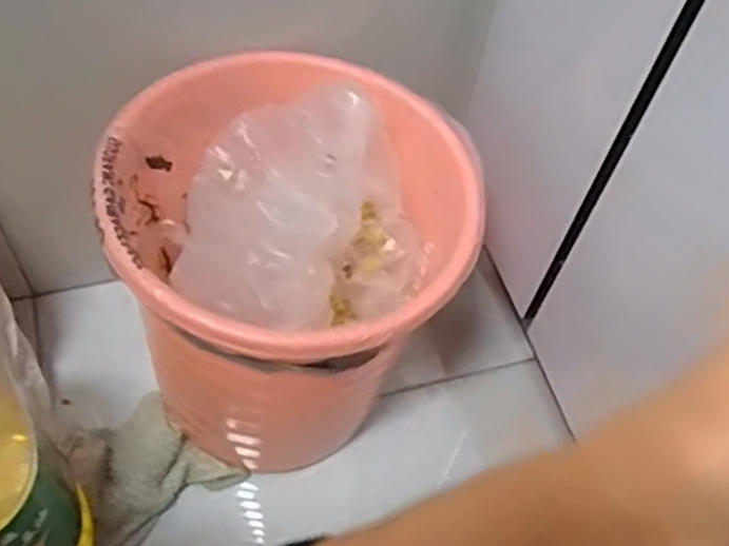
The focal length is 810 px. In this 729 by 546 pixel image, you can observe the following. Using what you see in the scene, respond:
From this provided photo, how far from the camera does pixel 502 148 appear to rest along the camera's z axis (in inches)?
29.39

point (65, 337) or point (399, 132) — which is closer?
point (399, 132)

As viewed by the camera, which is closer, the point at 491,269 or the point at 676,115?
the point at 676,115

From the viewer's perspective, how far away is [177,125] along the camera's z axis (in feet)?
1.92

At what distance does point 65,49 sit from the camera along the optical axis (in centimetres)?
62.2

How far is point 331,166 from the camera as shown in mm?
575

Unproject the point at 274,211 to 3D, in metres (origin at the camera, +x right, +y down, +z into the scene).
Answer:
(-0.057, -0.039, 0.510)

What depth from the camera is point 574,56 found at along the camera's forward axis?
66.6 cm

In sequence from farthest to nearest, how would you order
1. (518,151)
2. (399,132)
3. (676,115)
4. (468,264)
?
(518,151)
(399,132)
(468,264)
(676,115)

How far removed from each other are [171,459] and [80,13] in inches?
14.40

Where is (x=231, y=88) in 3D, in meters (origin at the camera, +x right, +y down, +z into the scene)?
(-0.099, -0.138, 0.602)

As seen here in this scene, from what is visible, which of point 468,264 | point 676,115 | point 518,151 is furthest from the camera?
point 518,151

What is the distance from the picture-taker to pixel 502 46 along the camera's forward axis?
26.92 inches

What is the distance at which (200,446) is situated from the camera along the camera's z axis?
684 mm

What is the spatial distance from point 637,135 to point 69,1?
15.59 inches

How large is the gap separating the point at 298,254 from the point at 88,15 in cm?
25.2

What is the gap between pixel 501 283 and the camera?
80.4 cm

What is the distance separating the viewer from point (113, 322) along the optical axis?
0.80 m

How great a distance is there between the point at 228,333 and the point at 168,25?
0.28m

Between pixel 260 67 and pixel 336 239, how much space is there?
15.3 centimetres

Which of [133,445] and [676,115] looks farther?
[133,445]

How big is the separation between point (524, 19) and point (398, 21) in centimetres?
10.2

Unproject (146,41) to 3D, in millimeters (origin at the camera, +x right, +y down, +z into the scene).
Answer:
(-173, -183, 635)
